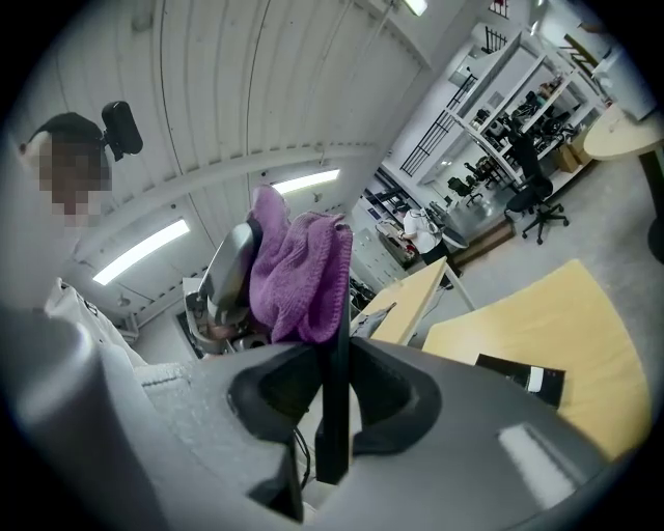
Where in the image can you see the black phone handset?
[332,394]

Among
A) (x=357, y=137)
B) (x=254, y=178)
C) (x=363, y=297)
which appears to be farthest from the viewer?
(x=363, y=297)

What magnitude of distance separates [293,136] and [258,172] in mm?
562

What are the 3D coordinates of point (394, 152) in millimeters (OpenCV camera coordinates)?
(2568, -4679, 5722)

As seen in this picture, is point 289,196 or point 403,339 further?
point 289,196

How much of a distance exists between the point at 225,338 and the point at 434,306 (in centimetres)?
233.3

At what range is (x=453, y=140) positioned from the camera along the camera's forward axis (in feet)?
13.018

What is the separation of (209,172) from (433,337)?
1.935 m

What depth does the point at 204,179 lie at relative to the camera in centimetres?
105.0

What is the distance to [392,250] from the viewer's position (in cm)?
355.2

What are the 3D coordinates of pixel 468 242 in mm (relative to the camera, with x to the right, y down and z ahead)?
(2160, -310, 2078)

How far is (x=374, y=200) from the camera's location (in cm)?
455.5

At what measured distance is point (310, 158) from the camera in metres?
1.708

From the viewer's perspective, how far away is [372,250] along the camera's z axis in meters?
3.138

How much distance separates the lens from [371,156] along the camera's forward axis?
2660 mm

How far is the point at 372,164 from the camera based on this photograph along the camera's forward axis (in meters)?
2.763

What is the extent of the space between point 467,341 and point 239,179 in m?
2.134

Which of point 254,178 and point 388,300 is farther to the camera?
point 254,178
